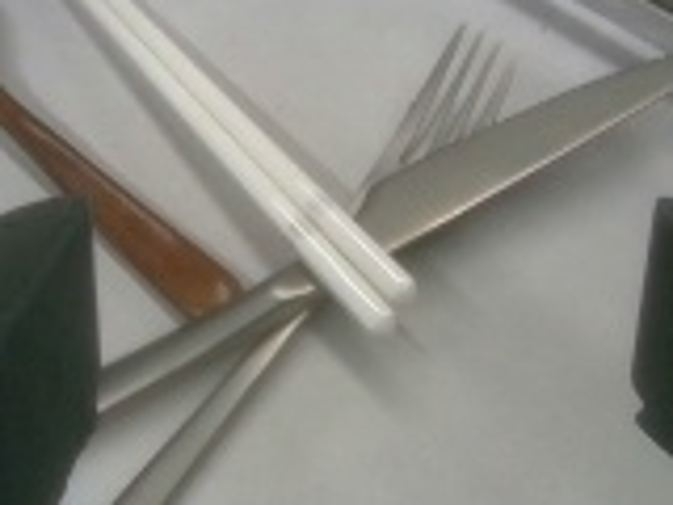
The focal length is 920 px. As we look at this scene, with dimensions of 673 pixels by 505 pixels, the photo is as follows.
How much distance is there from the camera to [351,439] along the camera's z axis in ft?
0.699

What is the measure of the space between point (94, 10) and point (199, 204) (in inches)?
3.29

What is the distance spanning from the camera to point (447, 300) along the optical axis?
225 mm

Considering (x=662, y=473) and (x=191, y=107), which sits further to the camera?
(x=191, y=107)

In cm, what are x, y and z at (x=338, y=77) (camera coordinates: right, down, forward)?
(0.0, -5.0, 26.0)

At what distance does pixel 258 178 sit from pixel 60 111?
7.7 cm

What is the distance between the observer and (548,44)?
0.840 ft

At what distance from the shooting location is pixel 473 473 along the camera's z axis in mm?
207

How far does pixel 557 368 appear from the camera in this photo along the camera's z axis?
0.215 metres

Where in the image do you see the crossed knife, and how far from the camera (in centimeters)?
(532,132), 22.4 centimeters

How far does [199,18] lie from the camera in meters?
0.276

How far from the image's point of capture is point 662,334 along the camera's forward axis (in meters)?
0.099

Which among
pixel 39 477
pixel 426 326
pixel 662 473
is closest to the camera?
pixel 39 477

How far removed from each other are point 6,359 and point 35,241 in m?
0.018

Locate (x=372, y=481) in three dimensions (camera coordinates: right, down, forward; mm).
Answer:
(8, 51, 208)

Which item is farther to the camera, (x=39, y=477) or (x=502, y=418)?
(x=502, y=418)

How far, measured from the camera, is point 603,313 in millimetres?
219

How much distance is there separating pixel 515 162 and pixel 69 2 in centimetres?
15.6
